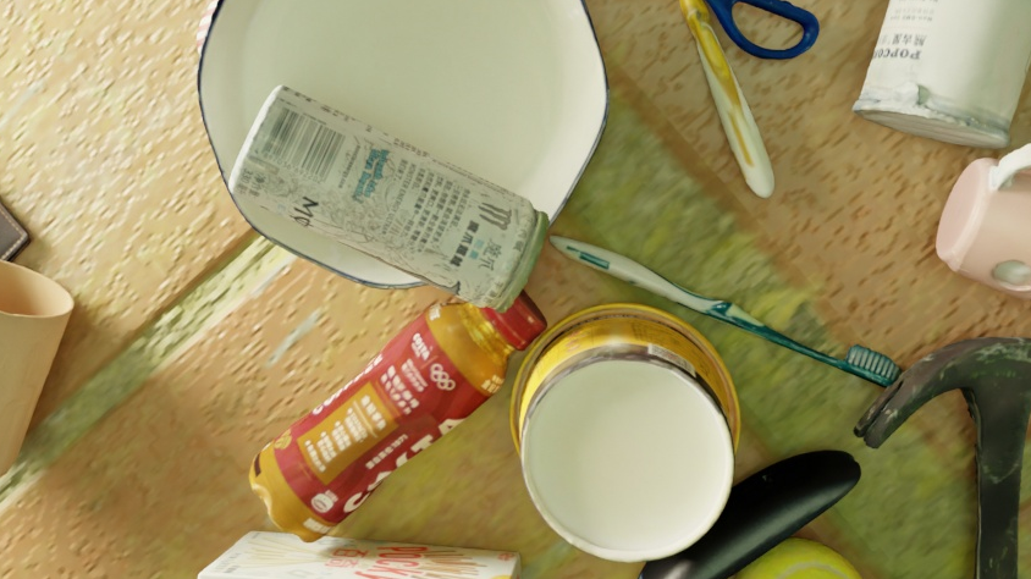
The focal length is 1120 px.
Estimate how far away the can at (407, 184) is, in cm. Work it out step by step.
Edges: (246, 138), (533, 267)
Physical span across the view ~ 15.2 cm
Apparent span = sqrt((533 - 246)**2 + (267 - 138)**2) = 315 px
Distance = focal length * physical span / apparent span = 1120 * 15.2 / 315 = 54.0 cm
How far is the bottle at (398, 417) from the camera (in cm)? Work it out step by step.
Edges: (268, 515), (526, 295)
Physical span across the view ~ 18.0 cm
Apparent span = sqrt((526 - 268)**2 + (515 - 295)**2) = 339 px
Distance = focal length * physical span / apparent span = 1120 * 18.0 / 339 = 59.5 cm
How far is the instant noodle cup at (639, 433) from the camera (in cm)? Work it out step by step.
Edges: (625, 304), (625, 563)
Physical span across the view ~ 12.6 cm
Apparent span = 563 - 304 = 259 px
Distance = focal length * physical span / apparent span = 1120 * 12.6 / 259 = 54.5 cm
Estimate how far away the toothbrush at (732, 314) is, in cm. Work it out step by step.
Edges: (550, 236), (898, 376)
Physical span across the view ~ 19.6 cm
Apparent span = sqrt((898 - 550)**2 + (376 - 236)**2) = 375 px
Distance = focal length * physical span / apparent span = 1120 * 19.6 / 375 = 58.5 cm
